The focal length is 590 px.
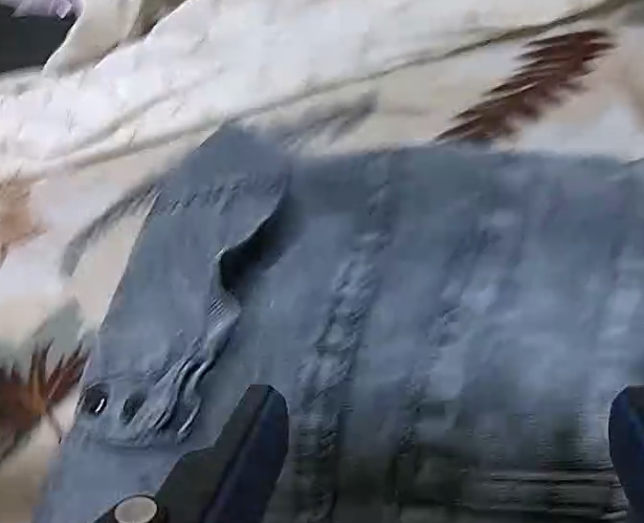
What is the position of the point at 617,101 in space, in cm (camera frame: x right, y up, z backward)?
(16.3, 9.1, -29.0)

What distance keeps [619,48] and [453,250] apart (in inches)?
8.89

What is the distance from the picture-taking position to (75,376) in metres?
0.30

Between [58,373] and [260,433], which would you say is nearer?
[260,433]

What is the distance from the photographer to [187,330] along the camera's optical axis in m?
0.22

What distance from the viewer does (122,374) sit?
0.22 meters

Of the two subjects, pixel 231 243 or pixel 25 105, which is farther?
pixel 25 105

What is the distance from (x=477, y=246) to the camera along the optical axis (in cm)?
20.1

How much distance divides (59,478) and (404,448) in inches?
5.34

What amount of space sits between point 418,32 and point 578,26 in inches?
4.45

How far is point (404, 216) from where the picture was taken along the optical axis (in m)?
0.21

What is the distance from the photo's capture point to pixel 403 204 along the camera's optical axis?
213 mm

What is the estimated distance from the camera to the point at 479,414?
0.543 ft

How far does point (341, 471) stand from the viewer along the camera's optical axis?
167 mm

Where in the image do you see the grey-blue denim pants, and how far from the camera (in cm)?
(427,354), 18.5 cm

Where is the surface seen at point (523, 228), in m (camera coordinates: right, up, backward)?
(0.071, 0.012, -0.198)

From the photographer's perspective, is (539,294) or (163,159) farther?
(163,159)

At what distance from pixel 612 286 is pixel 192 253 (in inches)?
6.48
